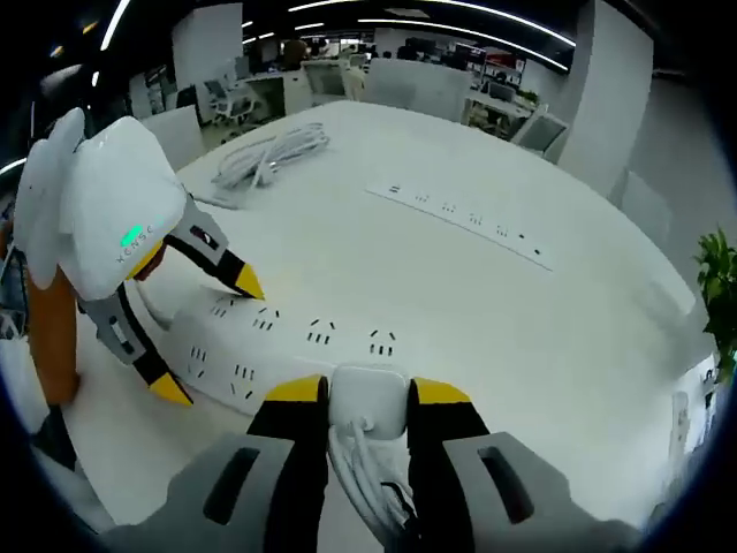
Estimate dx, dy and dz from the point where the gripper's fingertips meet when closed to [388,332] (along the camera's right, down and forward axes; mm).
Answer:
(7, -8, 76)

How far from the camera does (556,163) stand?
1.54 metres

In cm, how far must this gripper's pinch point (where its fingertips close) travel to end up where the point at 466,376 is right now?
9.3

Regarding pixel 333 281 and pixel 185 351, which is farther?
pixel 333 281

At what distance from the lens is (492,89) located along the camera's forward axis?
2301 mm

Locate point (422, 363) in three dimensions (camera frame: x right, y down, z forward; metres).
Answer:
(0.045, 0.071, 0.187)

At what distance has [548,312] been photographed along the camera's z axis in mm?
222

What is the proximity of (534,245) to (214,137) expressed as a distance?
11.332 ft

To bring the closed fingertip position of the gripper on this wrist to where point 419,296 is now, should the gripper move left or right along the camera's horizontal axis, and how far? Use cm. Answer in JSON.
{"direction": "right", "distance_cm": 3.8}

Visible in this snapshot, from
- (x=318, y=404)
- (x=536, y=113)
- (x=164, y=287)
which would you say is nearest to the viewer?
(x=318, y=404)

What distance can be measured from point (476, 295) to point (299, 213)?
0.23 m

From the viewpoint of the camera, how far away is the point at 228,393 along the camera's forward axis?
14.0cm

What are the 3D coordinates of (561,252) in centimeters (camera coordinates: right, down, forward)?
(30.1, -3.8, 28.9)

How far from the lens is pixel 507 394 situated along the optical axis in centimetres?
16.8

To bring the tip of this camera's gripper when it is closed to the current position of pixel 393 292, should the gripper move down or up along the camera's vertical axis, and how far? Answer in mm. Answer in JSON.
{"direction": "up", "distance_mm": 41}

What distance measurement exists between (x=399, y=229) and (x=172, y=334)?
0.27 metres

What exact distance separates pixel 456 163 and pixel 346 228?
0.31 m

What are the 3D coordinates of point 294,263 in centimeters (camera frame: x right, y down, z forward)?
(-7.6, -1.5, 24.5)

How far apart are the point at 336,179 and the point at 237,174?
15.8 centimetres

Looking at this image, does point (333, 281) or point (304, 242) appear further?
point (304, 242)

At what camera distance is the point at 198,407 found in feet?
0.48

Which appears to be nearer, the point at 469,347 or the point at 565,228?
the point at 469,347

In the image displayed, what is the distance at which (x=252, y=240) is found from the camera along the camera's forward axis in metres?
0.27

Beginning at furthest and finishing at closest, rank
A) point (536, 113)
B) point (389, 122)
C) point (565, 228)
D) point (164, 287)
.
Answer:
point (536, 113) > point (389, 122) > point (565, 228) > point (164, 287)

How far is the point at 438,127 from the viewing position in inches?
23.49

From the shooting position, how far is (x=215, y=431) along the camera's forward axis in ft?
0.45

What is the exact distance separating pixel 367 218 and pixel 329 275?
0.10 m
